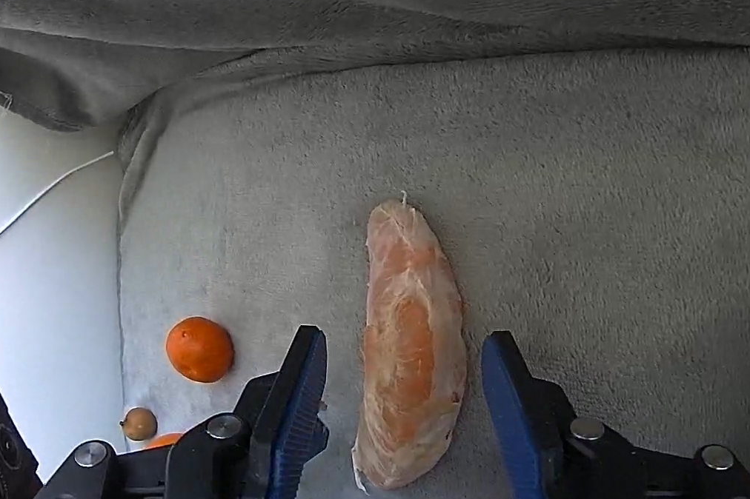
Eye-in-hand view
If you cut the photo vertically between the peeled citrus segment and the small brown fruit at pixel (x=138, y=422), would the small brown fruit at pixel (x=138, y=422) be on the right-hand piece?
No.
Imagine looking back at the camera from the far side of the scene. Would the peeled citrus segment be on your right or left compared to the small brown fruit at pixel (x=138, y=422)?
Left.
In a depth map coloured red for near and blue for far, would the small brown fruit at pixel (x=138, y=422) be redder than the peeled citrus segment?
No.
